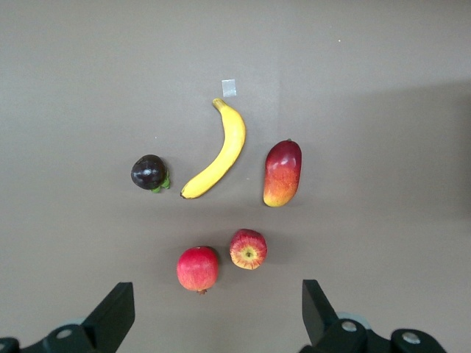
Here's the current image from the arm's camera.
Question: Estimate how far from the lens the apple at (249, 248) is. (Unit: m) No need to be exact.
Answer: Somewhere near 0.50 m.

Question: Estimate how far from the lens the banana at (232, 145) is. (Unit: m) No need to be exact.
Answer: Somewhere near 0.50 m.

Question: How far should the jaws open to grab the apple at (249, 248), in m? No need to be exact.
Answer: Approximately 0.06 m.

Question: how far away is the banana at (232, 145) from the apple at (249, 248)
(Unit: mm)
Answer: The distance is about 182 mm.

